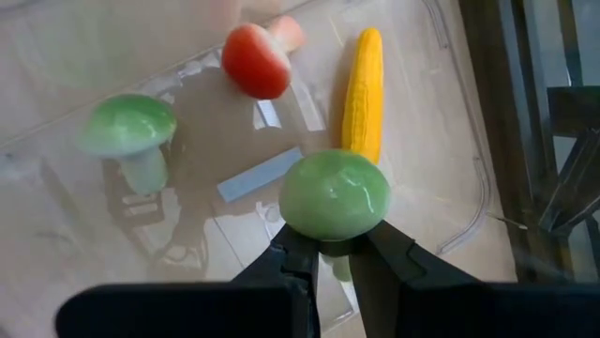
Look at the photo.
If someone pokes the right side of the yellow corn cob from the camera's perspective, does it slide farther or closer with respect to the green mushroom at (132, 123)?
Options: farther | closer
closer

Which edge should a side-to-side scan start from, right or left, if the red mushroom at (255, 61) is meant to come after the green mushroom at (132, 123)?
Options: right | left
left

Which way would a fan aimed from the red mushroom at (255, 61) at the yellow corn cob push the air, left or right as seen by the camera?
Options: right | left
right

